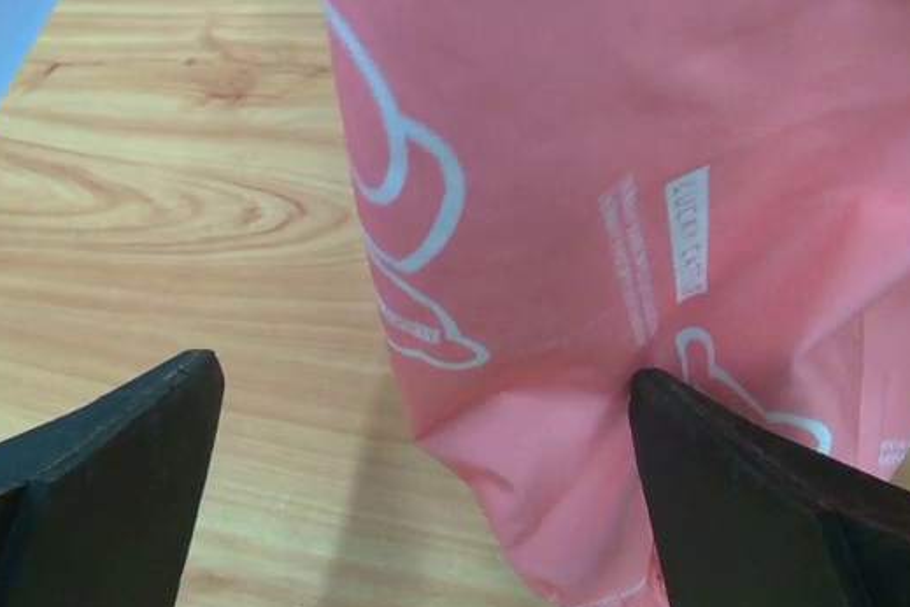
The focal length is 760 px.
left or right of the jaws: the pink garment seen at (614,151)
right
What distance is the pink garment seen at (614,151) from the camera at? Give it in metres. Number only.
0.093
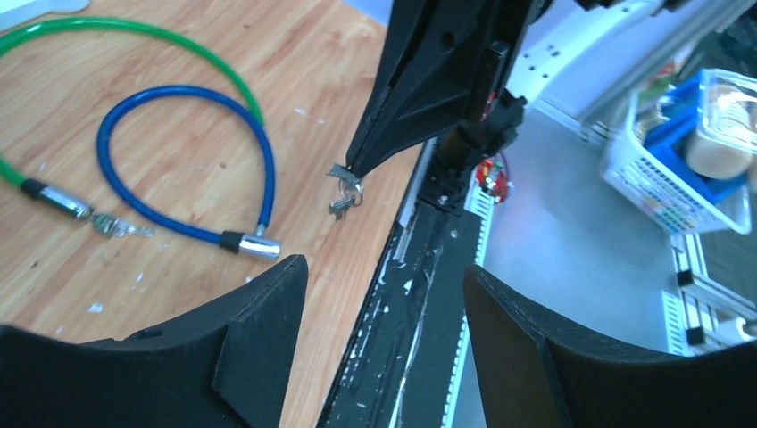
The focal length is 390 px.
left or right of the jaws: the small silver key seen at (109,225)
left
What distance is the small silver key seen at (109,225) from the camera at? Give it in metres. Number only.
0.365
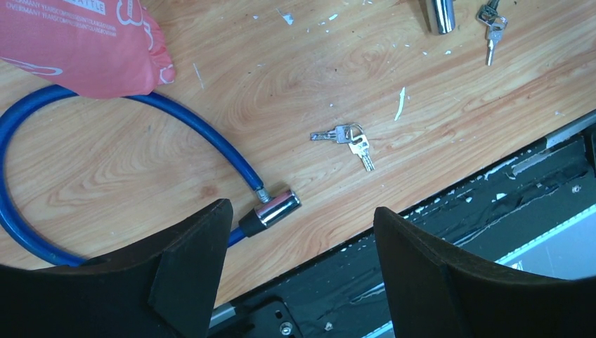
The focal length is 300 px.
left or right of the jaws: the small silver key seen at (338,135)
right
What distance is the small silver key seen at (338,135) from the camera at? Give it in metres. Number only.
0.297
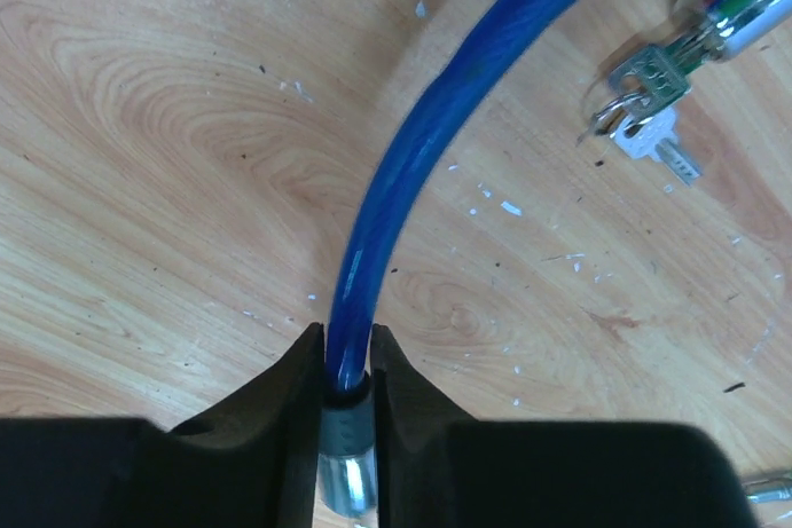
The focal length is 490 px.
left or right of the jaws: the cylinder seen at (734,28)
right
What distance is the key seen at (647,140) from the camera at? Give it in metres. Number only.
0.156
